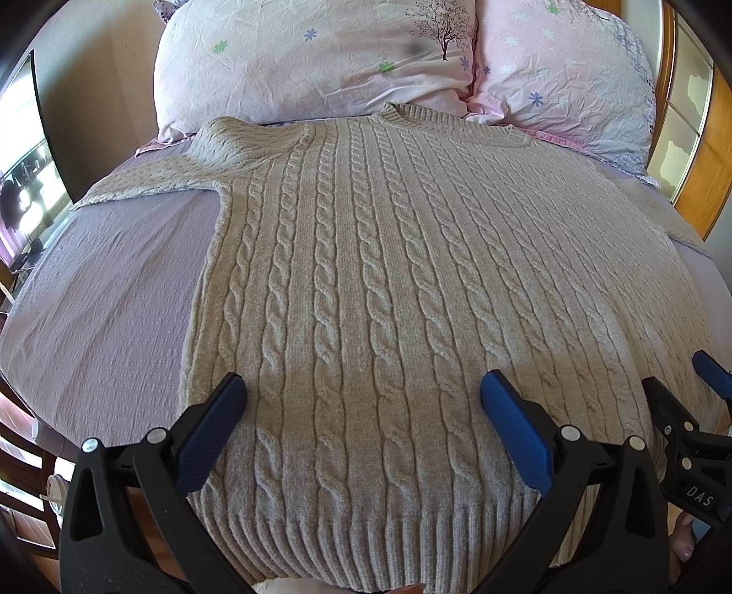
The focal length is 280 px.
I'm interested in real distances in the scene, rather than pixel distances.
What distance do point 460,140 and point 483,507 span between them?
1.125 ft

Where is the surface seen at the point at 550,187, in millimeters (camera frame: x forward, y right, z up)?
(223, 188, 113)

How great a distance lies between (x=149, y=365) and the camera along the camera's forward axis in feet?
0.394

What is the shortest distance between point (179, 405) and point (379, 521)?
0.103 metres

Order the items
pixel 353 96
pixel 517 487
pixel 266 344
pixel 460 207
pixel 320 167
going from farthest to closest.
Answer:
pixel 353 96 > pixel 320 167 > pixel 460 207 > pixel 266 344 > pixel 517 487

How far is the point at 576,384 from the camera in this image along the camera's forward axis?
0.346 ft

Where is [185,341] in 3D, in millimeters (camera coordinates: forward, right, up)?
(122, -92, -22)

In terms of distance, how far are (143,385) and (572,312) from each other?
0.246 meters

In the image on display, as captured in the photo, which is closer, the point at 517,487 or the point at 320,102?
the point at 517,487

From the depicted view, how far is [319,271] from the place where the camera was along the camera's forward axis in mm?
151

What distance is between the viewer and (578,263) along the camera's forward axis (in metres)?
0.156

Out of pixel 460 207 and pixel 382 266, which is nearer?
pixel 382 266

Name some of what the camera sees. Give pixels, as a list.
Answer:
- beige cable-knit sweater (366, 274)
- bed (105, 293)

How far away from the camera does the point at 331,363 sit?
0.118m

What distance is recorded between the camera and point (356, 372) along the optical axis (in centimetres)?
11.7

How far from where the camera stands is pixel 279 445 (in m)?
0.097

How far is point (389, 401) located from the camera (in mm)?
109

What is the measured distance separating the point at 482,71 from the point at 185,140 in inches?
19.79
